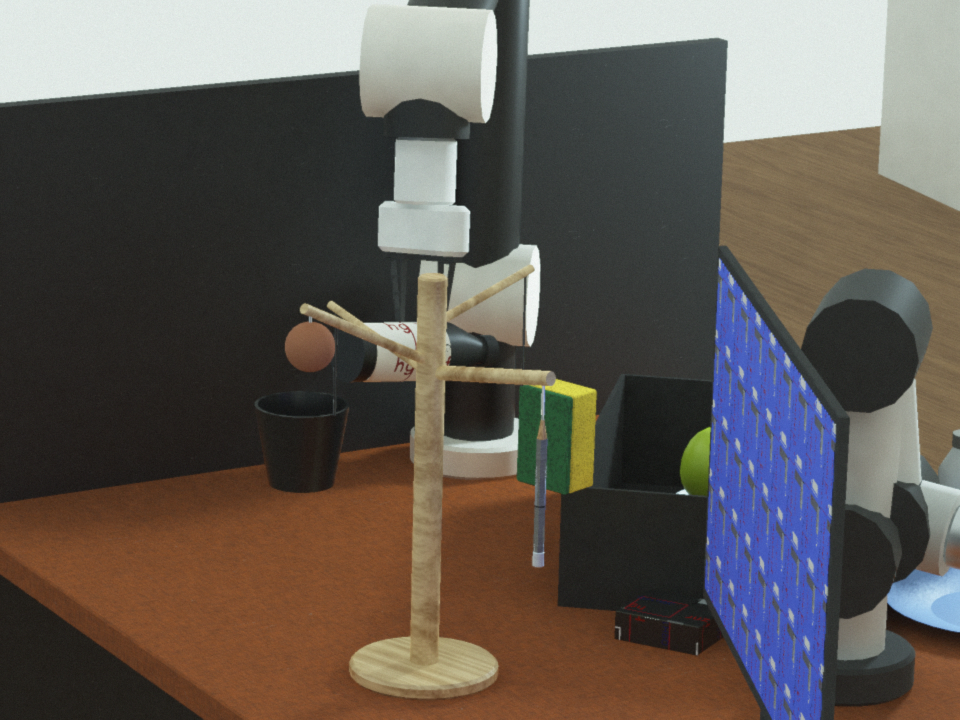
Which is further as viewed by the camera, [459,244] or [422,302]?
[459,244]

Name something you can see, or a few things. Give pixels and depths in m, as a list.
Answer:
- cup (301, 439): 3.468 m
- pencil (540, 496): 3.312 m

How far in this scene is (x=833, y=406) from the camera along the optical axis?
2800mm

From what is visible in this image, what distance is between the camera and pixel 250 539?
3815 mm

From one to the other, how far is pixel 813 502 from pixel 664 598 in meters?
0.735

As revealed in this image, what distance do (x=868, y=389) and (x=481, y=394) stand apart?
0.770 m

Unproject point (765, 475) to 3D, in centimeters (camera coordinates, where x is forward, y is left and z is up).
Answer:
(305.5, -22.8, -9.2)

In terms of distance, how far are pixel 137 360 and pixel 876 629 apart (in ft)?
2.994

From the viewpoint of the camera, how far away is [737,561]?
318.0 cm

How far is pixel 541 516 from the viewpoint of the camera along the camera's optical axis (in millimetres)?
3318

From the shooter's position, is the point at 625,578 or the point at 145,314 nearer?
the point at 625,578

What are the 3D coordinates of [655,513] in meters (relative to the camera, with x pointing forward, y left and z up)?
(3.603, -0.165, -0.144)

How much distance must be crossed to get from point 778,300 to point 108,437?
12.640ft

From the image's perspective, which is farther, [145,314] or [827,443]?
[145,314]

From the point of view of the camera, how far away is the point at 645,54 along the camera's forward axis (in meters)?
4.180

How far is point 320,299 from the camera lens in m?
4.043

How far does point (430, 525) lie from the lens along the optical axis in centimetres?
340.4

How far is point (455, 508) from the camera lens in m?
3.928
